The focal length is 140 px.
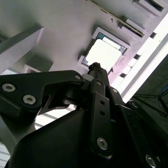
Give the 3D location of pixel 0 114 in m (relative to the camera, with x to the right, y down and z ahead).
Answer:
(-0.042, 0.015, 0.073)

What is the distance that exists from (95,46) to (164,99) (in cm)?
125.6

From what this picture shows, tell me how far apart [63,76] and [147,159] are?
75 millimetres

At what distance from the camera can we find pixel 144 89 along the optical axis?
4.088 ft

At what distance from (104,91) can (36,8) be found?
16.0 centimetres

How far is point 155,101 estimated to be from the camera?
4.081ft

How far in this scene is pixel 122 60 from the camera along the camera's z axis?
230 millimetres

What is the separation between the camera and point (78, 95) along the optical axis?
0.373ft

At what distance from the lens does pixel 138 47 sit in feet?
0.713

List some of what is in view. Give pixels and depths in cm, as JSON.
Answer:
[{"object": "cpu", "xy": [104, 54], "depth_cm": 21.1}]

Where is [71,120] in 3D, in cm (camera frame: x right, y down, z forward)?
(-0.7, 2.0, 8.0)

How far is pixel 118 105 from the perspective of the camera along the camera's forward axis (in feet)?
0.345

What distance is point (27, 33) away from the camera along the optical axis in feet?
0.570

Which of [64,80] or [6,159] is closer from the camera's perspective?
[64,80]

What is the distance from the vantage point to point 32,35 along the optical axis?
182mm

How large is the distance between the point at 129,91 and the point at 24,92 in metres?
0.226

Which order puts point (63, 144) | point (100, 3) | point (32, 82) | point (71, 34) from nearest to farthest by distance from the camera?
1. point (63, 144)
2. point (32, 82)
3. point (100, 3)
4. point (71, 34)

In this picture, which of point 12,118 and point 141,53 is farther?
point 141,53
